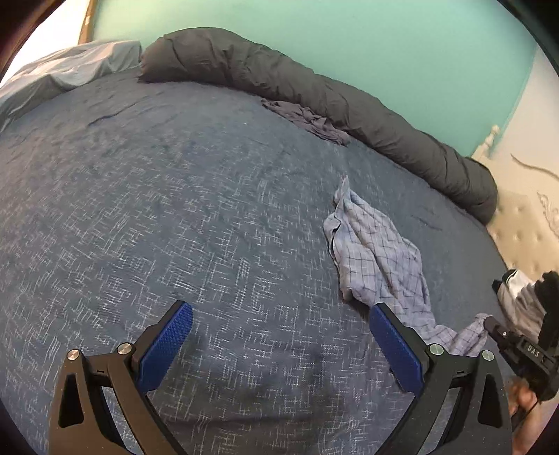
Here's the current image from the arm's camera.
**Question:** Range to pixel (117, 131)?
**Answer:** 269 millimetres.

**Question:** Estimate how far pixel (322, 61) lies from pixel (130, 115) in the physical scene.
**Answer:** 888 millimetres.

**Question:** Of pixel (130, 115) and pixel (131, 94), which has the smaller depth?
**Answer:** Pixel (130, 115).

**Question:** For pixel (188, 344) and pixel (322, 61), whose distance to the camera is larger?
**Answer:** Pixel (322, 61).

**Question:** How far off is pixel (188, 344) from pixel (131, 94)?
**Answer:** 649 millimetres.

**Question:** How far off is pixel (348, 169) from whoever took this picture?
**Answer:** 481 millimetres.

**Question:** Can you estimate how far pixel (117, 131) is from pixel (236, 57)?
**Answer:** 497 millimetres.

